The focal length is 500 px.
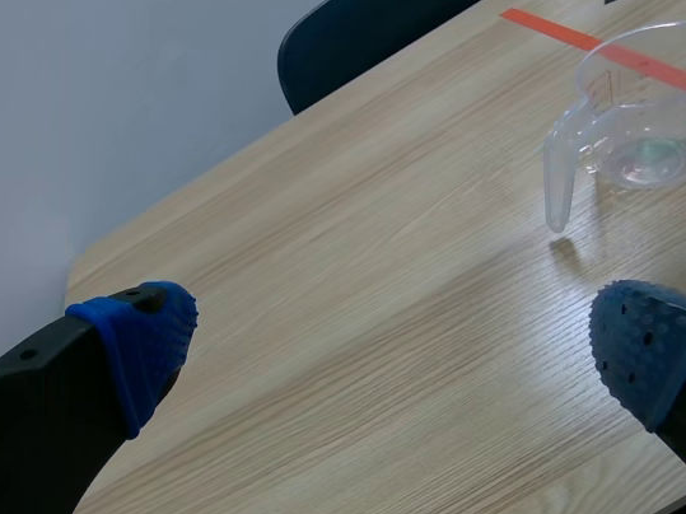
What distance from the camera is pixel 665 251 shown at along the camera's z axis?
329 mm

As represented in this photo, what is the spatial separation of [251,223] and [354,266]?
165mm

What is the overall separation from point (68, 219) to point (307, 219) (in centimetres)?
36.6

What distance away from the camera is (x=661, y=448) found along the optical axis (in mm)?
255

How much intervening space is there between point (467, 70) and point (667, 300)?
1.799ft

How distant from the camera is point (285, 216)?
539 millimetres

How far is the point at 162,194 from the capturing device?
31.54 inches

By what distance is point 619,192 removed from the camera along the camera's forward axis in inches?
14.80

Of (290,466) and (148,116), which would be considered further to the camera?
(148,116)

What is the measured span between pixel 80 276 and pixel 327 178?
1.147 feet

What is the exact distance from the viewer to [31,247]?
0.635 meters

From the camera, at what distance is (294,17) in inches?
29.64

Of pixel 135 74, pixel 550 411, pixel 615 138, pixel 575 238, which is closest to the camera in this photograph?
pixel 550 411

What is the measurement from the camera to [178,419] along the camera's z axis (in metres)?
0.414

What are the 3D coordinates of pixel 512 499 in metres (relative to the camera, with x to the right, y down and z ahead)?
(0.095, 0.136, 0.269)

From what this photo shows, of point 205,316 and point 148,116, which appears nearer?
point 205,316

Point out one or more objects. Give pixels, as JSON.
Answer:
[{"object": "clear beaker", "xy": [645, 120]}]

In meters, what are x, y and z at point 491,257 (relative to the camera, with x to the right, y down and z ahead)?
(0.116, 0.001, 0.388)
